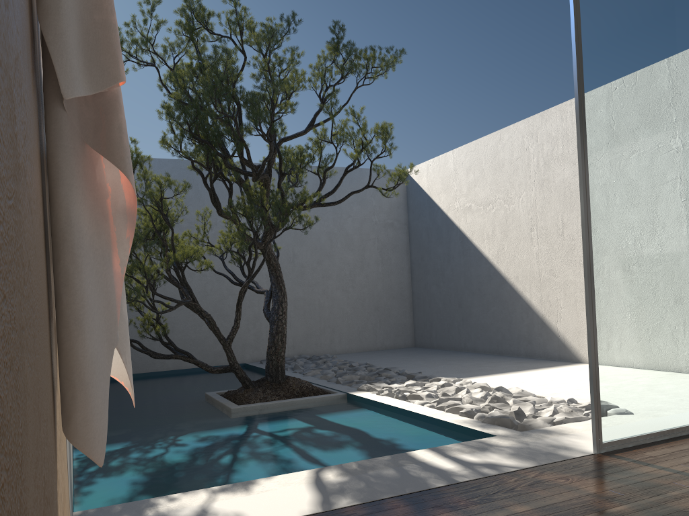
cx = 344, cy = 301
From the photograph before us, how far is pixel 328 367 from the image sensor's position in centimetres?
688

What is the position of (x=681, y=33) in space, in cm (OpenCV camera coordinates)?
(179, -143, 316)

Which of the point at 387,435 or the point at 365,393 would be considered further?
the point at 365,393

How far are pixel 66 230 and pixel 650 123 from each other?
2.96 metres

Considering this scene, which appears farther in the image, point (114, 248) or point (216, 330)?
point (216, 330)

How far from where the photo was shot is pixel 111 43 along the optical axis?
3.68 feet

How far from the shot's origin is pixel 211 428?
4.13 m

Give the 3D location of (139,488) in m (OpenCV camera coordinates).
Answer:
(-0.98, 0.90, 2.84)

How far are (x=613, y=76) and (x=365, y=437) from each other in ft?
7.86

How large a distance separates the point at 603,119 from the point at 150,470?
2.92 meters

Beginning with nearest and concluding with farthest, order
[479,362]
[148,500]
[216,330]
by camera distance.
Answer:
[148,500] < [216,330] < [479,362]

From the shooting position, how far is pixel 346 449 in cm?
337

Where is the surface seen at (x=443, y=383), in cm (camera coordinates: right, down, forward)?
(87, 72, 524)

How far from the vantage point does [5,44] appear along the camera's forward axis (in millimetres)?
488

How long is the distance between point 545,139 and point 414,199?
9.08 feet

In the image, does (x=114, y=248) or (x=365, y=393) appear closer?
(x=114, y=248)

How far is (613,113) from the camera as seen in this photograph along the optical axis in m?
2.94

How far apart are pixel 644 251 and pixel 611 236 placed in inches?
9.4

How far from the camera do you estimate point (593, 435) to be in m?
2.85

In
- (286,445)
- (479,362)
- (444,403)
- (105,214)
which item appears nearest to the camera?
(105,214)

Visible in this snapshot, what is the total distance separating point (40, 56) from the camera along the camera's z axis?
139 centimetres

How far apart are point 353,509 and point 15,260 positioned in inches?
78.4

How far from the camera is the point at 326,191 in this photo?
8677 mm
